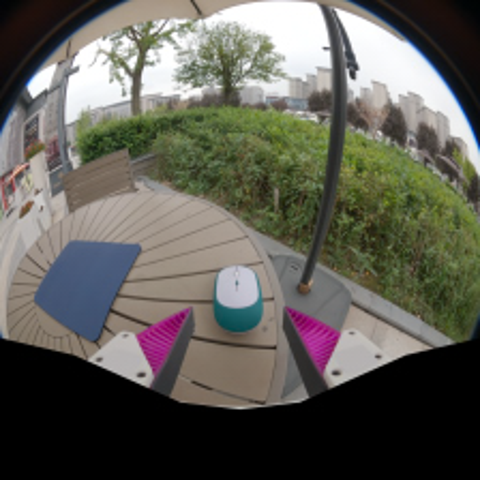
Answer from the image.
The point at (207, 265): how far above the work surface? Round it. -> It's 0 centimetres up.
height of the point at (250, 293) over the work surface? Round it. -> Its height is 3 centimetres.
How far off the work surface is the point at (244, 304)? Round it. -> It's 3 centimetres up.
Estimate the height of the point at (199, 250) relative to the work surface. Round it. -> Its height is 0 centimetres.
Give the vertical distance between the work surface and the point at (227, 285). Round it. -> Its height is 3 centimetres.
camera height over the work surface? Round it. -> It's 21 centimetres up.
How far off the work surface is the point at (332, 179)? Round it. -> Its height is 3 centimetres.
